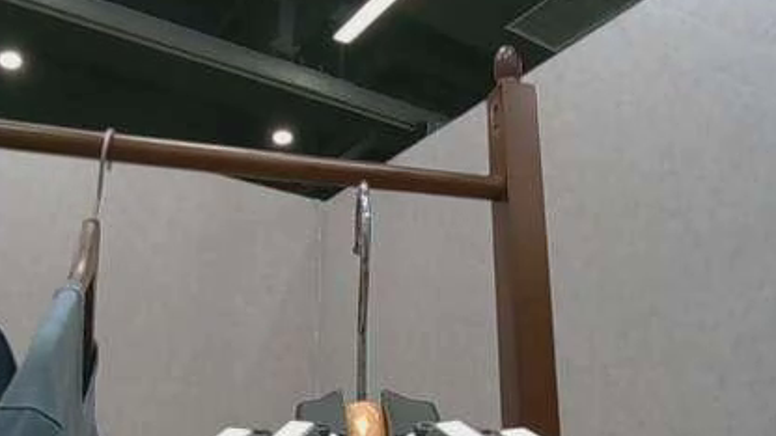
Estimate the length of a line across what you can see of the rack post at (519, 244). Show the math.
Actual size: about 4.5 cm
Opposite edges: (495, 246), (547, 243)
Size in pixels = sqrt((547 - 495)^2 + (246 - 243)^2) = 52 px
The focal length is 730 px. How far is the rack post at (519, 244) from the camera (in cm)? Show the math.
Depth = focal length * actual size / size in pixels = 730 * 4.5 / 52 = 63.2 cm
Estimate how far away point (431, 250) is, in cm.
209.6
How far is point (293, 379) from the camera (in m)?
2.495
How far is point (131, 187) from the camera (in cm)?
243.1
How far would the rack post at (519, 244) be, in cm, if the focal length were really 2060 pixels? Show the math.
Depth = focal length * actual size / size in pixels = 2060 * 4.5 / 52 = 178.3 cm
